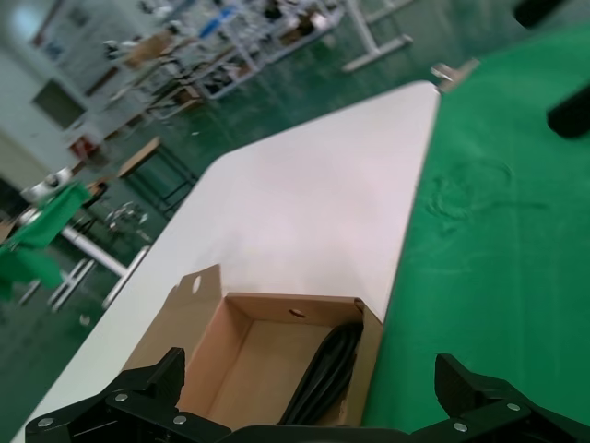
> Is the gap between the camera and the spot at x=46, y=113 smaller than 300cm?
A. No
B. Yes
A.
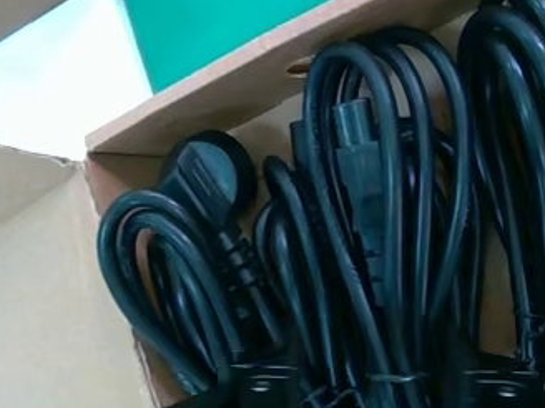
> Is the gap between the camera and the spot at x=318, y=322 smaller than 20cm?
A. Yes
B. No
B.
